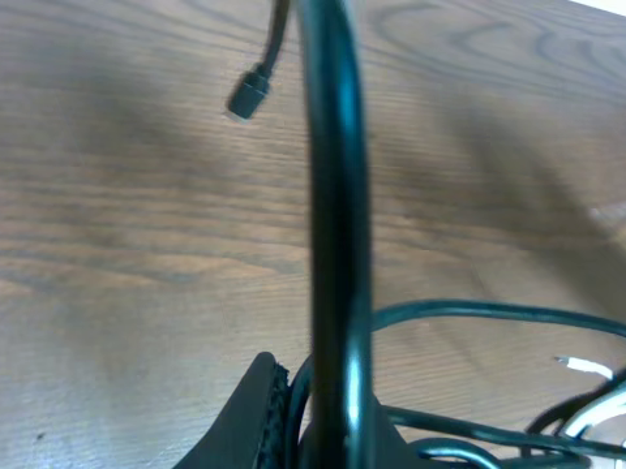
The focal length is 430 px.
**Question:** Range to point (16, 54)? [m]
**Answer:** 0.283 m.

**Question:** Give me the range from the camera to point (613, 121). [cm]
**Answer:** 55.7 cm.

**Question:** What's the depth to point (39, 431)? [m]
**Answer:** 0.241 m.

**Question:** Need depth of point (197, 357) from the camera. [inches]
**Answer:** 11.2 in.

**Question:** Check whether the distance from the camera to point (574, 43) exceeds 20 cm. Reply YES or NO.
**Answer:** YES.

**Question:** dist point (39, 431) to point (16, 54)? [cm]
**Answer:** 24.6 cm.

